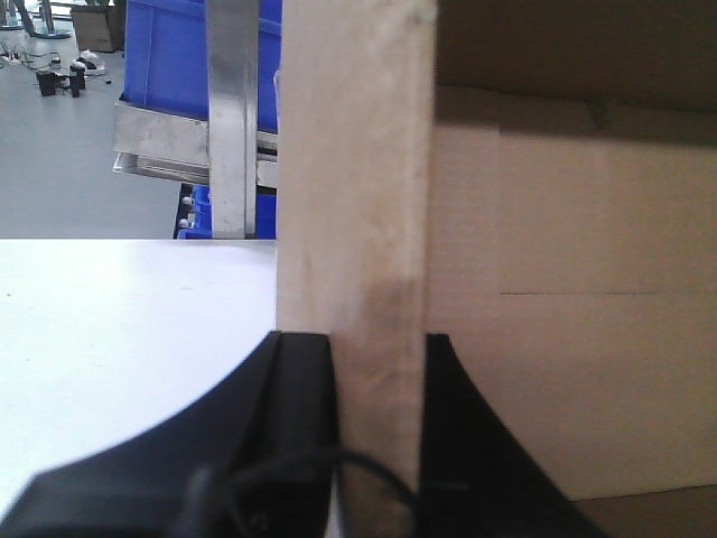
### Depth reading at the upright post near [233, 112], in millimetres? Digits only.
765

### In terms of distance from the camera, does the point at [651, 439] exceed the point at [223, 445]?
Yes

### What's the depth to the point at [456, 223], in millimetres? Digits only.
345

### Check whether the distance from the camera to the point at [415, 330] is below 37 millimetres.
No

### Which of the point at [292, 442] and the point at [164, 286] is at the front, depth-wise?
point at [292, 442]

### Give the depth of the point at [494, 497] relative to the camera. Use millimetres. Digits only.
65

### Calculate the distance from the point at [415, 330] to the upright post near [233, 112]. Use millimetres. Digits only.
730

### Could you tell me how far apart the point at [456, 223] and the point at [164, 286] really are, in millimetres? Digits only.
500

